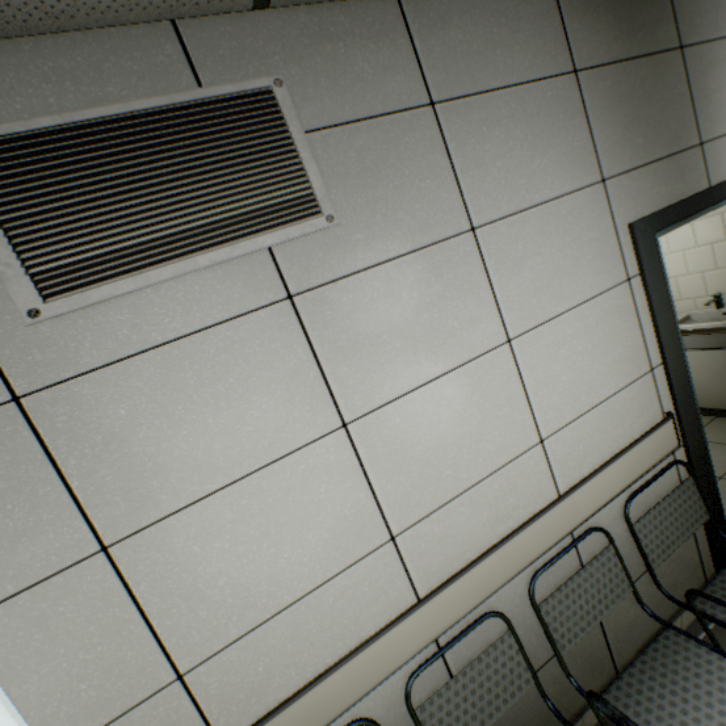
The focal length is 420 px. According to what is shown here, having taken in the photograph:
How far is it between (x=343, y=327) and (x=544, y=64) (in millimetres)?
1490

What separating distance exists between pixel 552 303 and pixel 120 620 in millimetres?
1996

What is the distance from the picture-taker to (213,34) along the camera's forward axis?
4.48ft

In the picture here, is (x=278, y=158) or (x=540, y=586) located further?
(x=540, y=586)

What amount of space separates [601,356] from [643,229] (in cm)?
68

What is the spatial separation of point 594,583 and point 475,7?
99.1 inches

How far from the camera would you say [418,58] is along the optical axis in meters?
1.64

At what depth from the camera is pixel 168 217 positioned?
1.29 meters

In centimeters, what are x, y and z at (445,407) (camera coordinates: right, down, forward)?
(33, 18, 167)

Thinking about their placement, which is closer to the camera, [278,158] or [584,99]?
[278,158]

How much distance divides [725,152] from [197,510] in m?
3.23

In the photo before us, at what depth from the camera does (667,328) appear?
216cm

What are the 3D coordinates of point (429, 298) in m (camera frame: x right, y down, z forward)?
(0.26, -0.25, 1.65)

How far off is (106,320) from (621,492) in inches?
92.1

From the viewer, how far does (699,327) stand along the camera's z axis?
378 centimetres

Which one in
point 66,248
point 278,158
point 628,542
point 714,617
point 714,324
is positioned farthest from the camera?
point 714,324

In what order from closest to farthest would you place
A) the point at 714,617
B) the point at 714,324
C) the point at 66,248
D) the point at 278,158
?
the point at 66,248 < the point at 278,158 < the point at 714,617 < the point at 714,324

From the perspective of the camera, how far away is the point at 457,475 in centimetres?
169

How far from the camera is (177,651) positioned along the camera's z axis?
129 centimetres

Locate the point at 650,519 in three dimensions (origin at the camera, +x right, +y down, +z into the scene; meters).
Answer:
(1.45, 0.79, 2.03)

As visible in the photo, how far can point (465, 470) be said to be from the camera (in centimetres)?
171

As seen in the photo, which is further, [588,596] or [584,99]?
[584,99]

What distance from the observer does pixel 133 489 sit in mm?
1259
